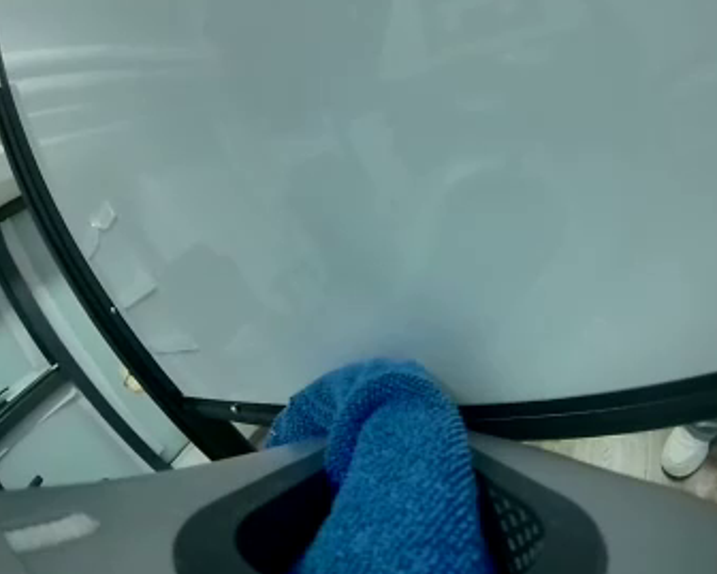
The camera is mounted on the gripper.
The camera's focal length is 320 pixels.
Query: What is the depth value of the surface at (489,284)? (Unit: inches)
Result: 3.5 in
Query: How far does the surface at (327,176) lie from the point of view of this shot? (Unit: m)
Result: 0.088 m
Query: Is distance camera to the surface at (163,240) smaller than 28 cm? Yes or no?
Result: yes
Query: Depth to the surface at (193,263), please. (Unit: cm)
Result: 14.0 cm
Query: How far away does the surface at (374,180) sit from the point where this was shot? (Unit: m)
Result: 0.083 m
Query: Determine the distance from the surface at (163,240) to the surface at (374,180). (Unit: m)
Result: 0.113 m
